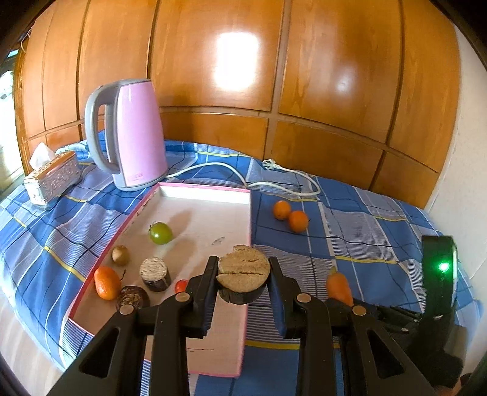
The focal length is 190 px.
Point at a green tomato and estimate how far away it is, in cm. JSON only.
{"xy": [160, 233], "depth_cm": 24.0}
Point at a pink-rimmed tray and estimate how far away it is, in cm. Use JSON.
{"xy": [195, 195], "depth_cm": 35.3}
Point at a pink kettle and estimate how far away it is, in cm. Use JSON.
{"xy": [134, 134], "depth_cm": 30.4}
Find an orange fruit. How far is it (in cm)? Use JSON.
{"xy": [106, 282], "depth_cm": 15.5}
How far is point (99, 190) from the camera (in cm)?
35.9
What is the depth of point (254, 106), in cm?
45.4
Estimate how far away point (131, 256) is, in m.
0.226
